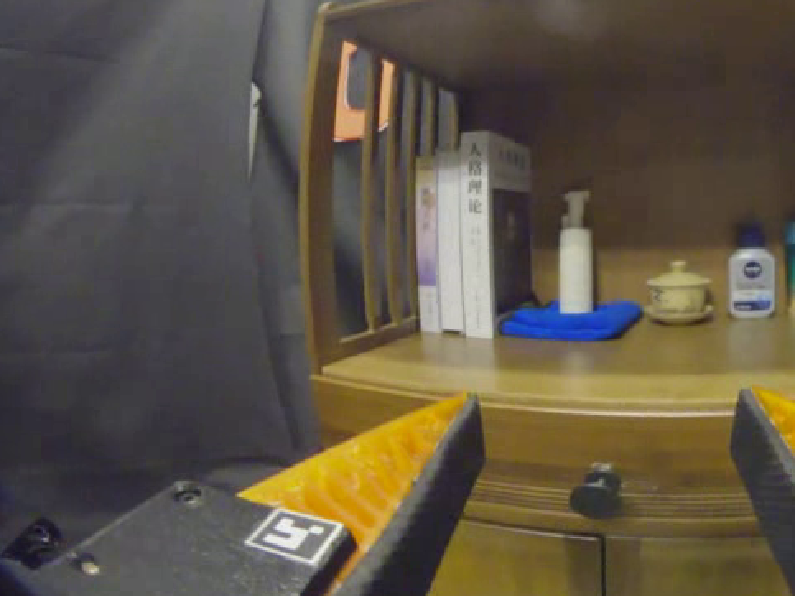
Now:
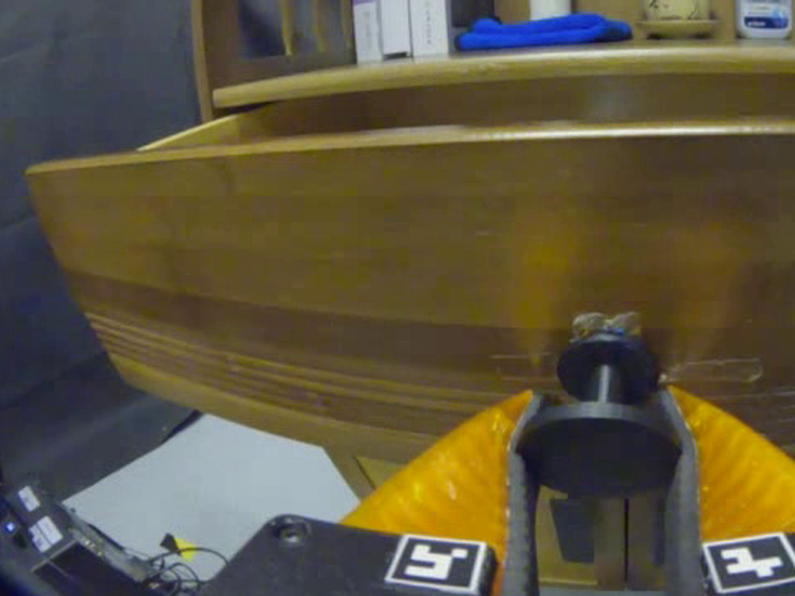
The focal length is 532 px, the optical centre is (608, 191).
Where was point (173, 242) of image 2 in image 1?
hidden
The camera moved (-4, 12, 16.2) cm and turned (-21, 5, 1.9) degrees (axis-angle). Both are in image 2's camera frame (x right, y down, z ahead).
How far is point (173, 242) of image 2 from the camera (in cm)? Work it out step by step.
Match in image 1: hidden, so can't triangulate
Depth: about 14.6 cm
